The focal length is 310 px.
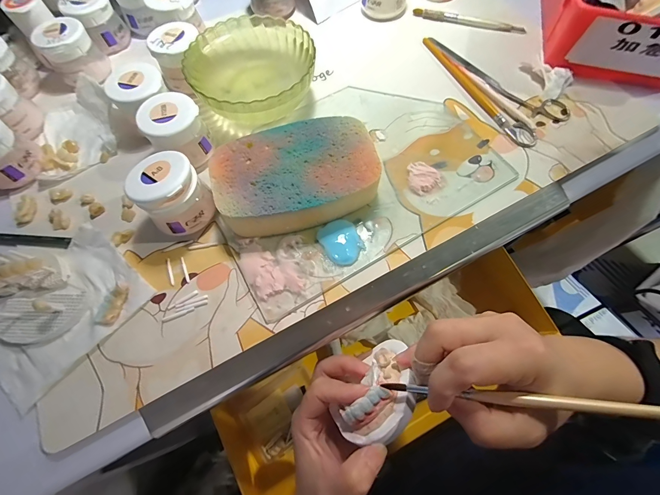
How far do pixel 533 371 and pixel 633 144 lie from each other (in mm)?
294

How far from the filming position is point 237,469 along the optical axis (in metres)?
0.325

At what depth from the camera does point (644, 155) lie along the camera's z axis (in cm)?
31.7

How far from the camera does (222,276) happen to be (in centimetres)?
25.2

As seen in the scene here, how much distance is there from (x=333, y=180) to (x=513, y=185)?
17.0cm

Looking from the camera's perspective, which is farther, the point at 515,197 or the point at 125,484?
the point at 125,484

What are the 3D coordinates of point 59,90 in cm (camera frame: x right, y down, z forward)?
(-31.8, -18.5, 36.0)

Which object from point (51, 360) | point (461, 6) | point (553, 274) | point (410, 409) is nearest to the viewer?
point (410, 409)

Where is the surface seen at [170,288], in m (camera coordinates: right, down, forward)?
(-0.130, 0.034, 0.249)

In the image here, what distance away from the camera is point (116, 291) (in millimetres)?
242

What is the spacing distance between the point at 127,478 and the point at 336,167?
890 mm

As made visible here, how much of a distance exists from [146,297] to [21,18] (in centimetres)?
34.1

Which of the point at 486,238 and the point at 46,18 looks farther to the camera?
the point at 46,18

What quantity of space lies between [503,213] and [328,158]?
0.164 metres

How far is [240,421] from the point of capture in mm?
372

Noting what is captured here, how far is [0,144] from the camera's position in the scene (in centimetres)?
26.5

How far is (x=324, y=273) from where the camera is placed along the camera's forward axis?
24.8 cm

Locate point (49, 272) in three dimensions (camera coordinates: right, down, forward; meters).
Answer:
(-0.226, 0.020, 0.247)

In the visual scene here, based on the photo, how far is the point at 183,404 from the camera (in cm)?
22.4

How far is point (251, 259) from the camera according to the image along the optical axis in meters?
0.251

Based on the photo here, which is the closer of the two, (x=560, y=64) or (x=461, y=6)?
(x=560, y=64)

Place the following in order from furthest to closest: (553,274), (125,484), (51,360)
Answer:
(125,484), (553,274), (51,360)
